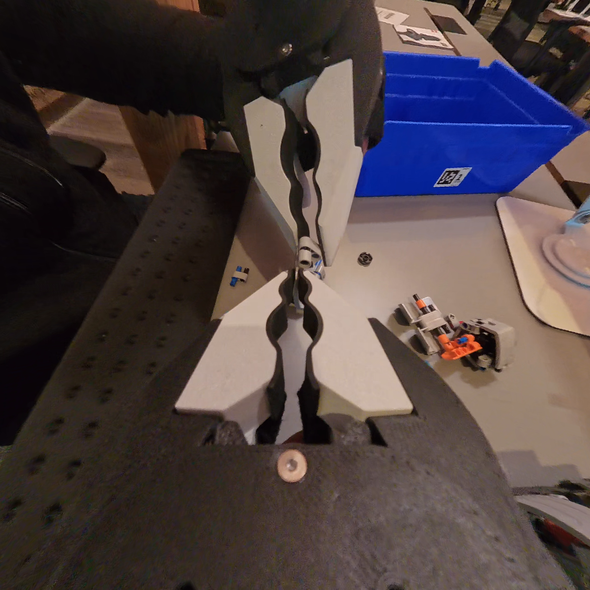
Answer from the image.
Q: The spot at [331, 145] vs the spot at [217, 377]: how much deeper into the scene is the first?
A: 0.059 meters.
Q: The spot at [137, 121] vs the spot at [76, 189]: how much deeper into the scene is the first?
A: 0.297 meters.
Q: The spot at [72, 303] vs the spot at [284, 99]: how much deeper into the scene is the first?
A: 0.089 meters.
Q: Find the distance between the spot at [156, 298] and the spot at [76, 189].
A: 0.184 meters.
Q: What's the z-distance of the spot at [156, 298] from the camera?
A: 0.221 meters.
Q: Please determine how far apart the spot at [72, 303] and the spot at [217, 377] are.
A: 0.263 meters.
